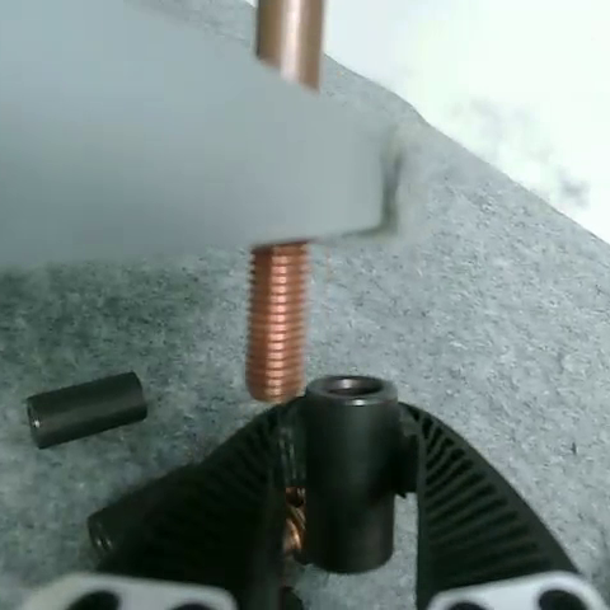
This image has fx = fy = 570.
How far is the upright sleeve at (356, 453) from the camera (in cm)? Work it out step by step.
Real size ≈ 3.8 cm
Endpoints: (355, 376), (360, 571)
Size in pixels = √((360 - 355)² + (571 - 376)²) = 195 px
Distance from the camera = focal length · real size / size in pixels = 570 · 3.8 / 195 = 11.1 cm
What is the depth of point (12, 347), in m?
0.206
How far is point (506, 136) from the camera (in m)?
0.448
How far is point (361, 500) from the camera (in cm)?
11.0
